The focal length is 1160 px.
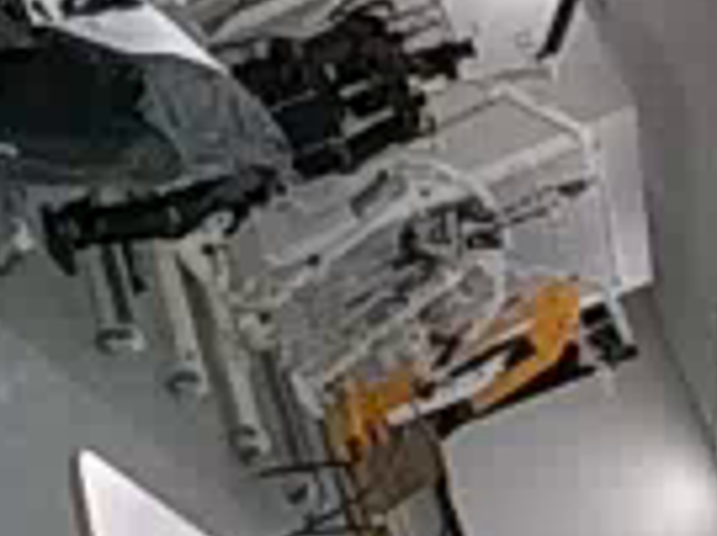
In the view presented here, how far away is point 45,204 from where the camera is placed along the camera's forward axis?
3.598 m

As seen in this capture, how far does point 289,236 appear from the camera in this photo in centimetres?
565.0

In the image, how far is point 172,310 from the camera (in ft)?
14.263

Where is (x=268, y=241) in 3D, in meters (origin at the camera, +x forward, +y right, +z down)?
(5.683, -0.423, -0.117)

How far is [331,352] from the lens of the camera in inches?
227.01

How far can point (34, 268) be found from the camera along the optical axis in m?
3.358

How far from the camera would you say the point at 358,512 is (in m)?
4.651

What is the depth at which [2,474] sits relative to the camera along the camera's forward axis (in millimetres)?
2655

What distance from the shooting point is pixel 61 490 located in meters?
2.924

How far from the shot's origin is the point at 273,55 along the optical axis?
3271 mm
